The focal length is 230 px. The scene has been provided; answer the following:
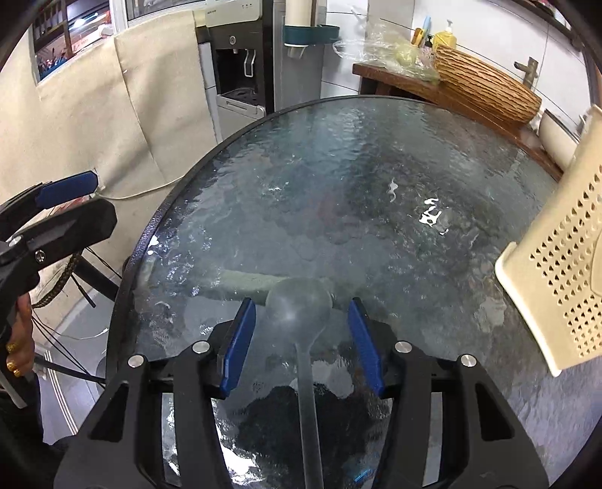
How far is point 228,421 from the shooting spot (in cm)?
9.1

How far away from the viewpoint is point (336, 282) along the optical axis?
14.2 centimetres

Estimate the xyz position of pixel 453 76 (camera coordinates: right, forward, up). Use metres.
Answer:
(0.431, 0.415, 0.471)

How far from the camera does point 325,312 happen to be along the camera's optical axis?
131 mm

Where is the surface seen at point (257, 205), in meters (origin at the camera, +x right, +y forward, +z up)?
(-0.034, 0.181, 0.030)

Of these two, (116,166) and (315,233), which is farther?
(116,166)

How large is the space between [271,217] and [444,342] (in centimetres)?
15.0

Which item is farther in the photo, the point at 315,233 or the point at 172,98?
the point at 172,98

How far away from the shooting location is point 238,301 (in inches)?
5.30

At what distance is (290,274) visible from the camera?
0.476 ft

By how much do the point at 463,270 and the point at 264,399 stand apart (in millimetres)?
162

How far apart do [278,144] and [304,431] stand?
25.2cm

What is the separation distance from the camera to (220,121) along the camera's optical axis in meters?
0.868

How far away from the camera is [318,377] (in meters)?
0.108

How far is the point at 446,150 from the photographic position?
24.8 cm

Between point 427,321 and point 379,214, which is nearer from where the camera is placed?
point 427,321

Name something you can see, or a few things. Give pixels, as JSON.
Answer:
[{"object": "clear plastic spoon", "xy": [301, 312]}, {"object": "round glass table", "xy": [339, 196]}]

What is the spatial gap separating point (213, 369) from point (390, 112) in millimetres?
388
